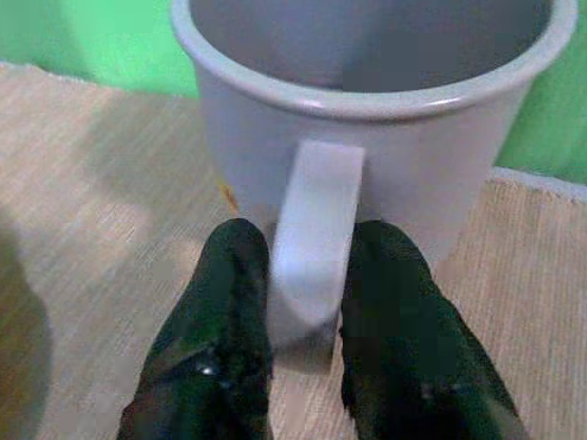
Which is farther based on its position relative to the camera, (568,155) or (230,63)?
(568,155)

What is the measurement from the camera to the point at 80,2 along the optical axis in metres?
0.196

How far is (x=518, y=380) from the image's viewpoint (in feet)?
0.456

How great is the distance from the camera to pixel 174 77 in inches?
8.18

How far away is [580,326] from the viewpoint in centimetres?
14.9

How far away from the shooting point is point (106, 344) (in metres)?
0.149

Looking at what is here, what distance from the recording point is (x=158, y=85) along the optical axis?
216 mm

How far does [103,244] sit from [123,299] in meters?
0.026

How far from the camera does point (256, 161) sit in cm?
9.9

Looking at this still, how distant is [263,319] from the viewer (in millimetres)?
70

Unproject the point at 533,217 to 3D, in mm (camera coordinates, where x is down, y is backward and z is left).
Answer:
(-1, -174, -84)

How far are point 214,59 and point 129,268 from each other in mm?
101

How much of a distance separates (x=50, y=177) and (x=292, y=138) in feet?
0.491

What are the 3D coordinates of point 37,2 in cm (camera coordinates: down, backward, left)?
(-9.8, -20.7, 11.6)

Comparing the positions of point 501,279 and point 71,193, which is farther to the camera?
point 71,193

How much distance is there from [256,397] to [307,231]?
0.085ft

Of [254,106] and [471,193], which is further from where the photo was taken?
[471,193]

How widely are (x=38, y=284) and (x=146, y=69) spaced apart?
10.4 centimetres

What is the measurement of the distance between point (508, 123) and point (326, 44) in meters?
0.072

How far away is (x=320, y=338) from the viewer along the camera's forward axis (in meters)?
0.076

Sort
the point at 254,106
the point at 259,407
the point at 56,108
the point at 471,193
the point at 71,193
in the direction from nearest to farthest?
the point at 259,407, the point at 254,106, the point at 471,193, the point at 71,193, the point at 56,108

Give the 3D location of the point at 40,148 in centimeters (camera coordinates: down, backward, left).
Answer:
(-3.2, -20.8, 11.3)

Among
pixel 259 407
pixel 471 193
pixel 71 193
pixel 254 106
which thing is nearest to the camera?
pixel 259 407
